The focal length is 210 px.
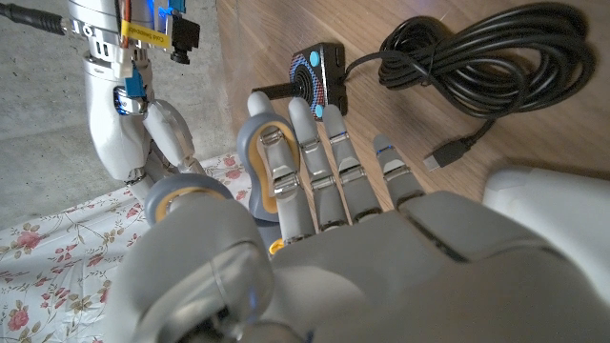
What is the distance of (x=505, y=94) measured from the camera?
0.437 feet

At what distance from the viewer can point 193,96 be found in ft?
2.85

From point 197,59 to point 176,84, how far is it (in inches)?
4.66

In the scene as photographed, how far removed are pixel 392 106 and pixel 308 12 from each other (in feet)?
0.61

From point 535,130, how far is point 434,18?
4.15 inches

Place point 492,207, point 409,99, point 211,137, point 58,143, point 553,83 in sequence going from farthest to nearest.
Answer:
1. point 211,137
2. point 58,143
3. point 409,99
4. point 492,207
5. point 553,83

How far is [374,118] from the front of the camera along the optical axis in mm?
255

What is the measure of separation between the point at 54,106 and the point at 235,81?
1.848 ft

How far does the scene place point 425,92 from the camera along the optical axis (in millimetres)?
194

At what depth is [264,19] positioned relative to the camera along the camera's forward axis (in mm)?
426

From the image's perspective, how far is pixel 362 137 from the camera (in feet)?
0.92

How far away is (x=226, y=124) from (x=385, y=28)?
93.8 centimetres

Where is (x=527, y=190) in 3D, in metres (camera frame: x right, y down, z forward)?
(0.150, 0.008, 0.140)

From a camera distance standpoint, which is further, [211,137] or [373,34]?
[211,137]

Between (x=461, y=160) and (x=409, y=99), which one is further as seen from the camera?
(x=409, y=99)

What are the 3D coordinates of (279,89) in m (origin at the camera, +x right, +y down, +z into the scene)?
(-0.028, -0.110, 0.290)

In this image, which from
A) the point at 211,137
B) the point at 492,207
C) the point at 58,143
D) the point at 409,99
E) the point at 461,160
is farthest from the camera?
the point at 211,137

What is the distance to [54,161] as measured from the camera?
0.78m

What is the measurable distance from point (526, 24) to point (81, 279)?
1005mm

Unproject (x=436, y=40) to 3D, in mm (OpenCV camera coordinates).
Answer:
(101, -93, 158)

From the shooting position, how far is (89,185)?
90.0 cm

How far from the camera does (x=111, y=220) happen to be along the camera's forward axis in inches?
30.48

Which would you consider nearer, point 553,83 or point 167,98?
point 553,83
